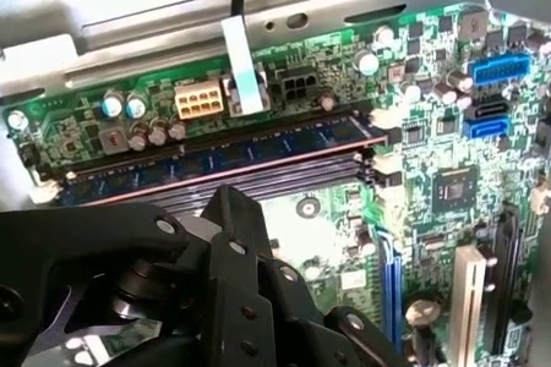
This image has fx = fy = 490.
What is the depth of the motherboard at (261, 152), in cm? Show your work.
Real size ≈ 25.5 cm
Opposite edges: (30, 100), (542, 217)
Size in pixels = √((542 - 30)² + (217 - 100)²) = 525 px
Distance from the camera = focal length · real size / size in pixels = 490 · 25.5 / 525 = 23.8 cm
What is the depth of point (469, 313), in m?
0.260
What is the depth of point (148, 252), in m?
0.104
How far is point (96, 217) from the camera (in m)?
0.101
